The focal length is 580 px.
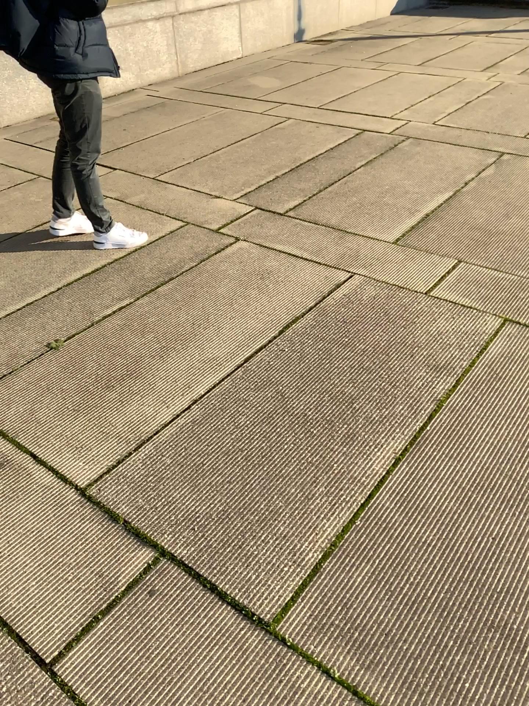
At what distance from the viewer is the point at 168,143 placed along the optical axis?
15.9 ft

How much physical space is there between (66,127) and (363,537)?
230 cm

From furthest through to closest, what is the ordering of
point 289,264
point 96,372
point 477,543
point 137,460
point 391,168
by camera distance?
point 391,168 > point 289,264 > point 96,372 > point 137,460 > point 477,543

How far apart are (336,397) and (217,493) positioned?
23.6 inches

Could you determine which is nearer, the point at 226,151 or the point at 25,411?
the point at 25,411

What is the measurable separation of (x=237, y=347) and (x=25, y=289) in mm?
1192

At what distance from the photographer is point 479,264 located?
291 centimetres

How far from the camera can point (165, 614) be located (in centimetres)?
149

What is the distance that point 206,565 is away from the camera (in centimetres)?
159

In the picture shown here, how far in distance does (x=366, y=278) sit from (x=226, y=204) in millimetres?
1253

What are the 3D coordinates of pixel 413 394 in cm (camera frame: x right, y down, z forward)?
(55, 18, 214)

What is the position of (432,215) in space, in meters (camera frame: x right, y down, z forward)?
(0.99, -0.76, 3.41)

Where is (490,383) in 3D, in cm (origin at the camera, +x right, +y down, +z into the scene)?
(85, 14, 217)

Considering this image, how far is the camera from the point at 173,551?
5.31ft

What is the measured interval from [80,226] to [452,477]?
2.61 m

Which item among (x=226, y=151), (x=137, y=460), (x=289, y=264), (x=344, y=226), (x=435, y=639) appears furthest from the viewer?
(x=226, y=151)

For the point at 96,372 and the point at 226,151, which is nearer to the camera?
the point at 96,372

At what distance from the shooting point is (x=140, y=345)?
2488 mm

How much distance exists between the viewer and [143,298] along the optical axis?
2811 millimetres

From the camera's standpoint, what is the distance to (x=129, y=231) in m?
3.36

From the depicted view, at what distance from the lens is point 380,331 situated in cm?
248

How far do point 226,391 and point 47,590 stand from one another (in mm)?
914

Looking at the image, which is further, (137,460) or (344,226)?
(344,226)
